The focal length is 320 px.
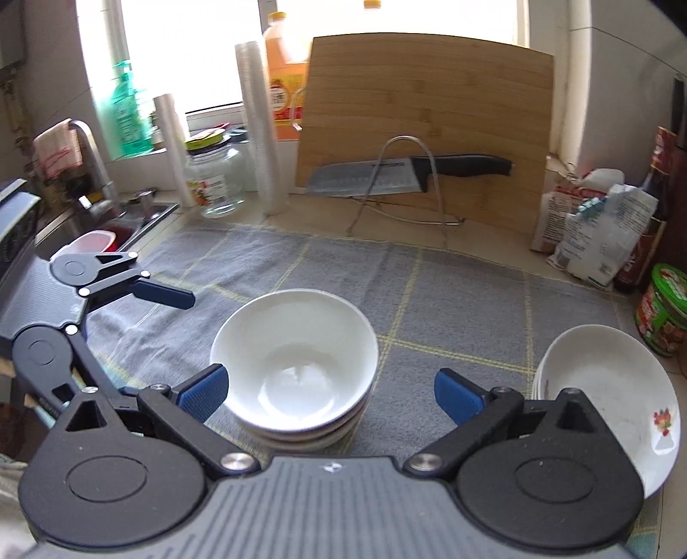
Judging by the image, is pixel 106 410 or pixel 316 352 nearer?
pixel 106 410

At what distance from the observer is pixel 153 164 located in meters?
0.67

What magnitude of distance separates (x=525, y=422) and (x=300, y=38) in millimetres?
608

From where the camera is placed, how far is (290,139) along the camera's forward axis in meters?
0.52

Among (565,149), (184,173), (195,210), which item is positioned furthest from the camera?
(195,210)

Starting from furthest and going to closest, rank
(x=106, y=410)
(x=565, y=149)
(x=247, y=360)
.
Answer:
(x=565, y=149) → (x=247, y=360) → (x=106, y=410)

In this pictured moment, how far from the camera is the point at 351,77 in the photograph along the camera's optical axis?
37.9cm

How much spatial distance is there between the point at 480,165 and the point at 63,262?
1.400 feet

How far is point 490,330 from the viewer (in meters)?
0.31

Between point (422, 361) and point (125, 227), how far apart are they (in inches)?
26.37

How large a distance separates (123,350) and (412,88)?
493 millimetres

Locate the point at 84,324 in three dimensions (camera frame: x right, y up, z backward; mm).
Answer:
(-161, -19, -158)

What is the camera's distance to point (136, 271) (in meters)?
0.22

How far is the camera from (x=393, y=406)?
0.844ft

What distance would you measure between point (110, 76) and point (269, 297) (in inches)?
35.09

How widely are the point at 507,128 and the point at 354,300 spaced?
0.947ft

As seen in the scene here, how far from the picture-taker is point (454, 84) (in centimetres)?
32.4

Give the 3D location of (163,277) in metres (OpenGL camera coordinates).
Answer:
(-0.250, 0.024, -0.418)

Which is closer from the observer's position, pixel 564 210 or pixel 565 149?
pixel 564 210

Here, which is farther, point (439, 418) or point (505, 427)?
point (439, 418)

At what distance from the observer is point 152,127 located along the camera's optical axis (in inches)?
25.63

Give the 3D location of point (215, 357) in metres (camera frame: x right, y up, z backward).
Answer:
(-0.079, -0.042, -0.198)

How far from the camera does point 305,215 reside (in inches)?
20.41
